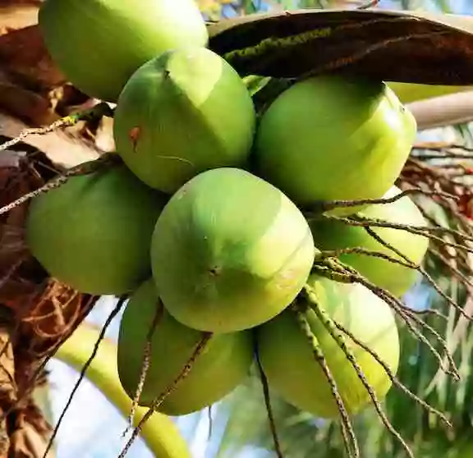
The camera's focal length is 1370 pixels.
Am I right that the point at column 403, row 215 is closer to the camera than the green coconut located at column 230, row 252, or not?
No
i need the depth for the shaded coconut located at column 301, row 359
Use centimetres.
159.1
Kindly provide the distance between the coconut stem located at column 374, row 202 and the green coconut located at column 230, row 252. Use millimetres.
203
